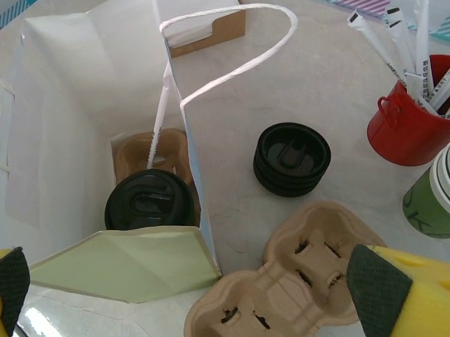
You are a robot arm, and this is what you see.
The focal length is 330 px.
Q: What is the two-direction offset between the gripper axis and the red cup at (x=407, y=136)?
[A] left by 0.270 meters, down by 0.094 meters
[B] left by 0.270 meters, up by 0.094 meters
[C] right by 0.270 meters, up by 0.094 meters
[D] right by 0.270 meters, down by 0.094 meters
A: [D] right by 0.270 meters, down by 0.094 meters
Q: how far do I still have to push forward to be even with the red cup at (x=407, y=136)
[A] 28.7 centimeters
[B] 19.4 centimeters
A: [A] 28.7 centimeters
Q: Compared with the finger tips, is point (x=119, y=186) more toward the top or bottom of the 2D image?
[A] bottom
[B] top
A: [B] top
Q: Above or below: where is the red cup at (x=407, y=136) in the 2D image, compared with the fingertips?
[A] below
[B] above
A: [B] above
